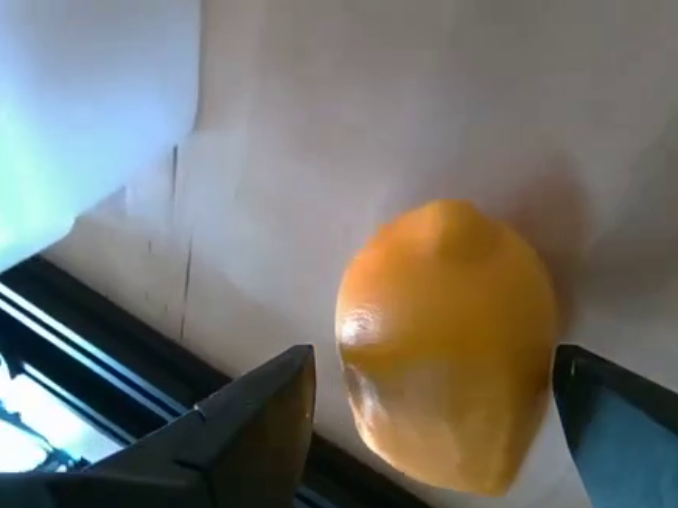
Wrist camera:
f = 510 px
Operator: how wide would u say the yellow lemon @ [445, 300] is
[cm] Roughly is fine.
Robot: 4 centimetres
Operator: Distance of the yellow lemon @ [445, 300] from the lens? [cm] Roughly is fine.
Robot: 9 centimetres
